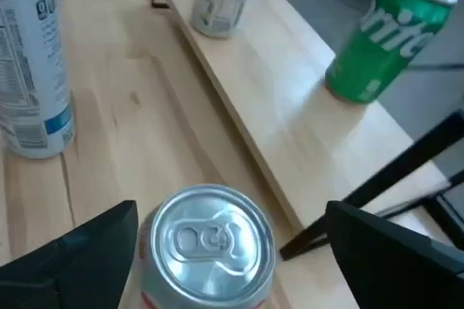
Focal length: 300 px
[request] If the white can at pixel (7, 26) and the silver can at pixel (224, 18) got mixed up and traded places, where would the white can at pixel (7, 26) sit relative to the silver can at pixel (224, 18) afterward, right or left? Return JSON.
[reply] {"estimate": "right"}
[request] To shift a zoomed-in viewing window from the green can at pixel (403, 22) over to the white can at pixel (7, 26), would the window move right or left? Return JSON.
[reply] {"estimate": "left"}
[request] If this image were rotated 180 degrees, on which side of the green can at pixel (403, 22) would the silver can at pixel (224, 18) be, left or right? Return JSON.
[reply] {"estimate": "right"}
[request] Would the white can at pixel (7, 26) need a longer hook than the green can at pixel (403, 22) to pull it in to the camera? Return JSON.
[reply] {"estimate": "no"}
